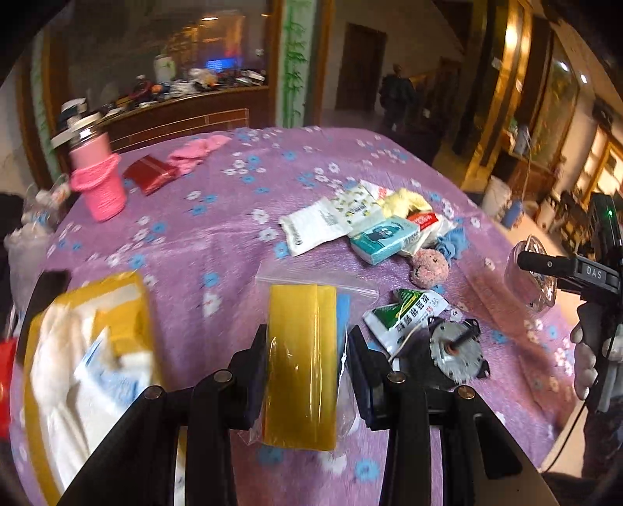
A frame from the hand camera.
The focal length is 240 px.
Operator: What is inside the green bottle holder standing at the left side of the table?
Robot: The holder is pink, not green; it contains a bottle.
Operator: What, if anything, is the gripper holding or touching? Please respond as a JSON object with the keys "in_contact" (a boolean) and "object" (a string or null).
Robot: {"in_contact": true, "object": "clear plastic bag with a folded yellow item inside"}
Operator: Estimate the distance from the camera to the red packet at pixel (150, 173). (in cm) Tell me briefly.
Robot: The red packet at pixel (150, 173) sits about 36.4 centimetres away.
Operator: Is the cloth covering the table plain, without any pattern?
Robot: No, it is floral.
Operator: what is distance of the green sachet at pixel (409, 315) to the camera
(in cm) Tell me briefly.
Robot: It's about 21.0 centimetres away.
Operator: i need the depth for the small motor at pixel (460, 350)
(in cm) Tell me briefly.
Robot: Looks like 15.9 centimetres.
